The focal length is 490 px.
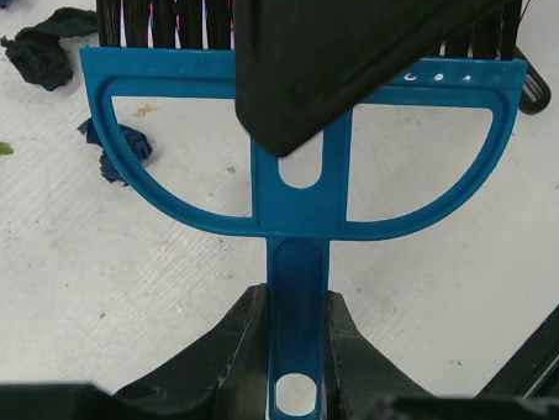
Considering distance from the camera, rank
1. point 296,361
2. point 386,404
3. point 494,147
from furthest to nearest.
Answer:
1. point 296,361
2. point 494,147
3. point 386,404

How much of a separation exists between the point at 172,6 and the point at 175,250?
0.21 meters

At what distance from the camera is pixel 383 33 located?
7.2 centimetres

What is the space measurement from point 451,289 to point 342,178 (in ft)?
0.72

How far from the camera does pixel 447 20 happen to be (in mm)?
66

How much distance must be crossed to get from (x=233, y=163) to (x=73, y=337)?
5.87 inches

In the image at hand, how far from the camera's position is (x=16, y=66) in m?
0.31

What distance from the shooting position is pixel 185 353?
0.09 metres

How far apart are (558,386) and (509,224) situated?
11.6 cm

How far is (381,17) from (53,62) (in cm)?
28.1

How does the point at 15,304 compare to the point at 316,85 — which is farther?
the point at 15,304

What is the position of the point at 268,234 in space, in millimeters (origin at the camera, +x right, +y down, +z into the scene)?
(-3, 7, 136)

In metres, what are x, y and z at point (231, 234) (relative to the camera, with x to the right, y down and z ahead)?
(-0.013, 0.007, 0.137)

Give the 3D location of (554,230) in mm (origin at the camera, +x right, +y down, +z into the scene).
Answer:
(189, 14, 320)

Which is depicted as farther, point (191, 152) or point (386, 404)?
point (191, 152)

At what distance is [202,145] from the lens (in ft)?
1.05

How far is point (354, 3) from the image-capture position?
0.07 meters

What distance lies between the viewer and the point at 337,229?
13.4 cm

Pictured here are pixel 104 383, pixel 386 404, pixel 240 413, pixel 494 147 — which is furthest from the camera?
pixel 104 383

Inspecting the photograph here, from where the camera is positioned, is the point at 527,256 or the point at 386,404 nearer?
the point at 386,404

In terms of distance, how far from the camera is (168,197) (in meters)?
0.14

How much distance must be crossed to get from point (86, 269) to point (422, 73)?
26.0 centimetres

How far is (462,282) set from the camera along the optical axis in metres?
0.32
